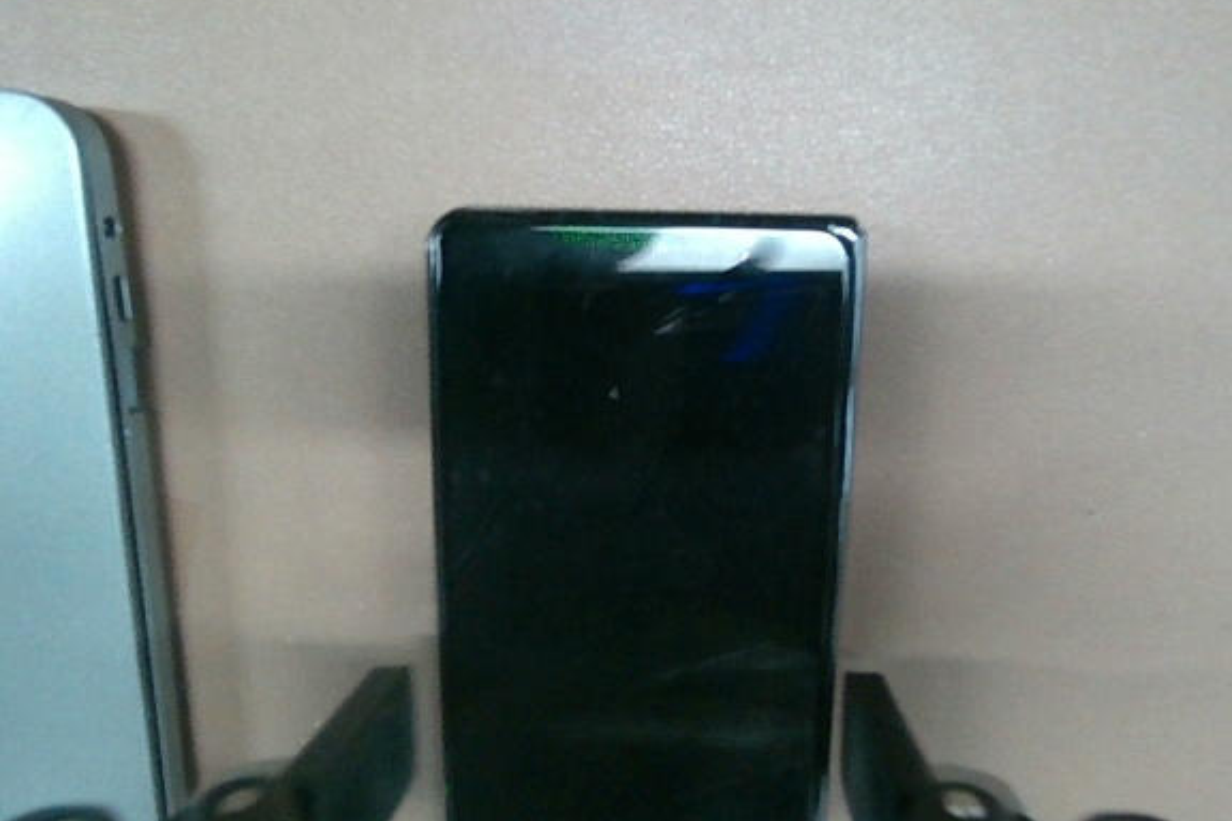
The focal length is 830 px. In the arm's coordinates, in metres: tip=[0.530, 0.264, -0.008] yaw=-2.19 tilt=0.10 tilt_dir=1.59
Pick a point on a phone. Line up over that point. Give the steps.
Phone: pixel (644, 368)
Going straight down, the gripper lands at: (635, 700)
Error right in the image ~ 0.006 m
Error up in the image ~ 0.068 m
Image right, in the arm's axes = (cos(yaw), sin(yaw)) = (cos(-2.19), sin(-2.19)) = (-0.580, -0.814)
Image up, in the arm's axes = (-sin(yaw), cos(yaw)) = (0.814, -0.580)
Move = error right * image right + error up * image up = 0.006 * (-0.580, -0.814) + 0.068 * (0.814, -0.580) = (0.052, -0.044) m
New position = tip + move = (0.530, 0.264) + (0.052, -0.044) = (0.582, 0.220) m
Distance to move = sqrt(0.052**2 + (-0.044)**2) = 0.068 m
Lined up to begin with (within 0.02 m)? 0.068 >= 0.02, so no
